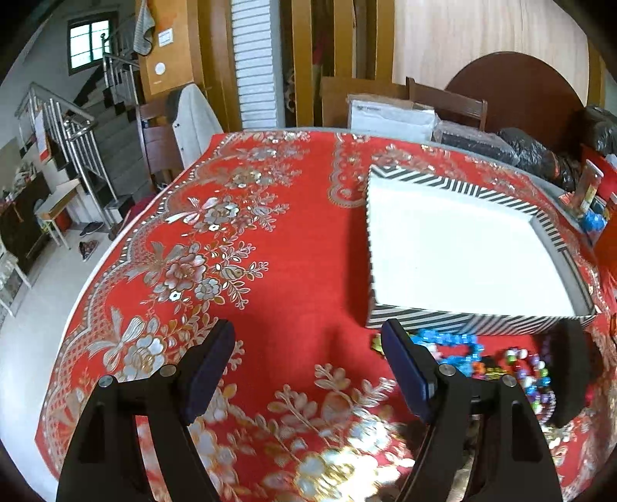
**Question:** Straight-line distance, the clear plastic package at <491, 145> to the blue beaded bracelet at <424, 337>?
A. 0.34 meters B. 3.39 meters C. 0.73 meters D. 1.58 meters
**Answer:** C

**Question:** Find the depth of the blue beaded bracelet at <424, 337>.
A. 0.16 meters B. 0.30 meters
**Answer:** A

